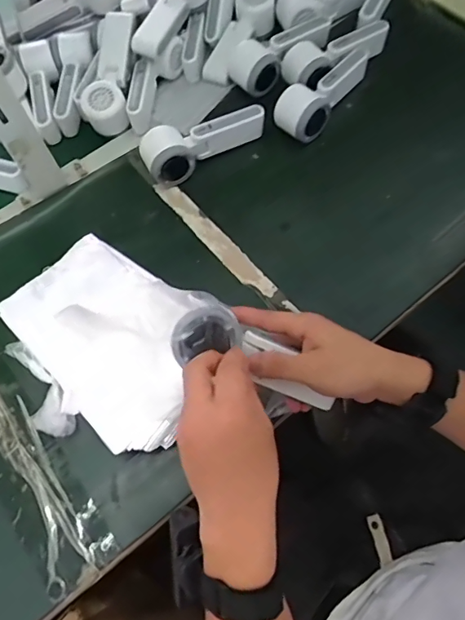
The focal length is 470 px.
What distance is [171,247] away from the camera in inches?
22.89

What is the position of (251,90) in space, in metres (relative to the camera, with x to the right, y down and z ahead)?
(0.026, -0.303, 0.648)

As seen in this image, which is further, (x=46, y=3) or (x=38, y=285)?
(x=46, y=3)

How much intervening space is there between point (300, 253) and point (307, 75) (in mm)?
229

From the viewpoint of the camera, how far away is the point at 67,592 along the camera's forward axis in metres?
0.433

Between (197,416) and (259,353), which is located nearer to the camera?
(197,416)

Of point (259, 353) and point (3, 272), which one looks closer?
point (259, 353)

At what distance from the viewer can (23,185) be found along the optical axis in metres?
0.614

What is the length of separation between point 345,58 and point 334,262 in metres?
0.272

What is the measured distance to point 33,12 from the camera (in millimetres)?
685

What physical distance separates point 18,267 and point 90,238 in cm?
9.3

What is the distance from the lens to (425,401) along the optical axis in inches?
15.56

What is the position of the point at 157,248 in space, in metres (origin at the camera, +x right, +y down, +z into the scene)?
(-0.093, -0.076, 0.582)

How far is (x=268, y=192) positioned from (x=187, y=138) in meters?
0.126

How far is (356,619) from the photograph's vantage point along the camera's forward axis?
52.5cm

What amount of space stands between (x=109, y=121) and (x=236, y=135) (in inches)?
6.87

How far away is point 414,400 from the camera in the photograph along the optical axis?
39.8 centimetres

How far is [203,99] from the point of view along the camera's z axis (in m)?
0.700

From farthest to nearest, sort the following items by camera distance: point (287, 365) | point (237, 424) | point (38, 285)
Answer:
point (38, 285) > point (287, 365) > point (237, 424)

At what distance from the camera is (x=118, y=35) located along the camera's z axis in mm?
645

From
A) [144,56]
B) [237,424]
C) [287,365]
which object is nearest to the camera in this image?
[237,424]

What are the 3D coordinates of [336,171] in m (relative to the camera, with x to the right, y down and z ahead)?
(0.179, -0.238, 0.806)

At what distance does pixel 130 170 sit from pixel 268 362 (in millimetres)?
365
